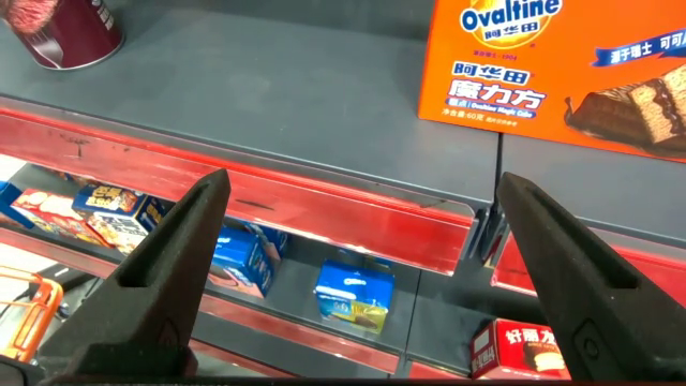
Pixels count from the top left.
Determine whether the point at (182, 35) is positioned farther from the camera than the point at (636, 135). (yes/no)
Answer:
yes
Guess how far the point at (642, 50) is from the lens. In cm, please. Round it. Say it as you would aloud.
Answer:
sixteen centimetres
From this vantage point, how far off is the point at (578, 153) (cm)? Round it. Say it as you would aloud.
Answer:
twenty centimetres
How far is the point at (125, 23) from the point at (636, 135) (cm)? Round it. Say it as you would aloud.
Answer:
thirty-nine centimetres
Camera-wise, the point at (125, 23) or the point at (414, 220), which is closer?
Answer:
the point at (414, 220)
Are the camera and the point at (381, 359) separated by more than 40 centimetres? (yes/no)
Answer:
yes
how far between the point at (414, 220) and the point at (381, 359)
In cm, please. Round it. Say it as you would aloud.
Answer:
forty-four centimetres
